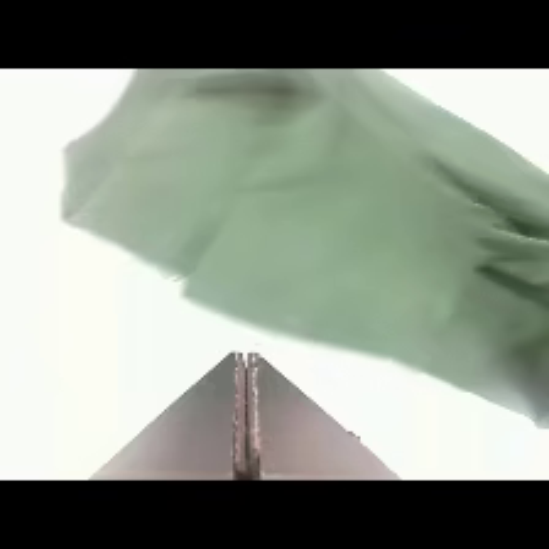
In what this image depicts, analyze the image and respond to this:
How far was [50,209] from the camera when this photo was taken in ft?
1.060

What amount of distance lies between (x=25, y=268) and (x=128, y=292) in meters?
0.058

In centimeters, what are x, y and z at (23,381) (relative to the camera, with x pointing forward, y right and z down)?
(32.8, -13.0, 5.4)

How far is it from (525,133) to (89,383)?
0.353 metres

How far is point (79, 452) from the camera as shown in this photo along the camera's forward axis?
0.343 meters

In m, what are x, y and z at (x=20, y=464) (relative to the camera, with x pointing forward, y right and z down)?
(0.332, -0.132, 0.102)

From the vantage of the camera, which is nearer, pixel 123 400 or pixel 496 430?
pixel 123 400

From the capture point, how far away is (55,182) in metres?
0.322

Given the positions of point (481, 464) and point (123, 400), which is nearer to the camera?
point (123, 400)

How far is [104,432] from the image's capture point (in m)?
0.347

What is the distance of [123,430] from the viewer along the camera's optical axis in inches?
13.83

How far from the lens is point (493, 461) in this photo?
457 mm

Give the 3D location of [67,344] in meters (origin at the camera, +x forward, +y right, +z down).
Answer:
(0.335, -0.107, 0.034)

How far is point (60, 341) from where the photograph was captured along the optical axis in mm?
333

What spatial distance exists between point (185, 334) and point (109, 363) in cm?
4.8

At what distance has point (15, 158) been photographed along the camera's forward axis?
0.314 m

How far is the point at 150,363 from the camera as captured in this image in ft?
1.158

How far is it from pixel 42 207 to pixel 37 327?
0.219 feet

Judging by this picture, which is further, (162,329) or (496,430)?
(496,430)

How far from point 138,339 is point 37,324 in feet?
0.186
